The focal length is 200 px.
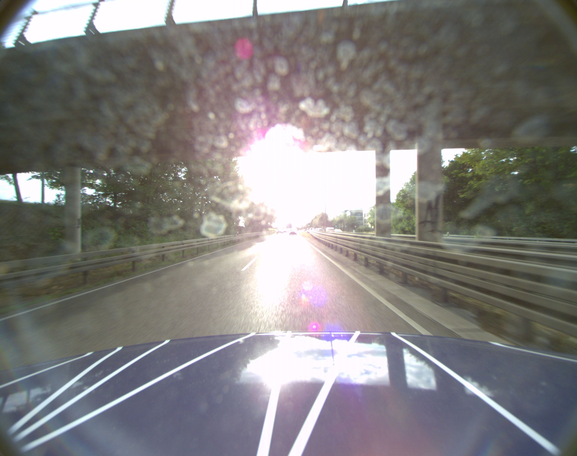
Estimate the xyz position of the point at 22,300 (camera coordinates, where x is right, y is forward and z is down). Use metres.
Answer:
(-7.22, 5.47, 1.90)

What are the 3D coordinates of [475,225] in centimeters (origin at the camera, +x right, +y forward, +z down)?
(2029, 2207, -47)

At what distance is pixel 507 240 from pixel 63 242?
108 ft

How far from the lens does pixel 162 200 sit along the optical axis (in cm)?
1837

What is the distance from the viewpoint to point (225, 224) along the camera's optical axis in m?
32.5

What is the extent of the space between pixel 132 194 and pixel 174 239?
4792 millimetres

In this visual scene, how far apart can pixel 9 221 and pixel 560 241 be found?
31092 millimetres

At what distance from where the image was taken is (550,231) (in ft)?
48.9

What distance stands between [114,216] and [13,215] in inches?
253

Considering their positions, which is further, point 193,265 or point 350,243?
point 193,265

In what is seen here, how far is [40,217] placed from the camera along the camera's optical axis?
10.8 m

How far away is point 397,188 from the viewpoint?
33.9 meters

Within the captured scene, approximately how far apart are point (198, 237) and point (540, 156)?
2941 cm

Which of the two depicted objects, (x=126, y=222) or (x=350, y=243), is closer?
(x=350, y=243)

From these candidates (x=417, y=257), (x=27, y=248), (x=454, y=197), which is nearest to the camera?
(x=417, y=257)

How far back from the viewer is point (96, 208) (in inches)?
628

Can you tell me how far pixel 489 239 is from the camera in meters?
20.3

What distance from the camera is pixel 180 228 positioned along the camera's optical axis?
20366 millimetres

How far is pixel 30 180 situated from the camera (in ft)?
43.7

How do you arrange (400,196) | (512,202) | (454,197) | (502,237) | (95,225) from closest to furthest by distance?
(95,225) < (512,202) < (502,237) < (454,197) < (400,196)

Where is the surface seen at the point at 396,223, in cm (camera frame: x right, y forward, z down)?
(2076, 3953, -122)

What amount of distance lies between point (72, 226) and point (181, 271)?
5.82 m

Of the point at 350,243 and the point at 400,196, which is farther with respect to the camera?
the point at 400,196
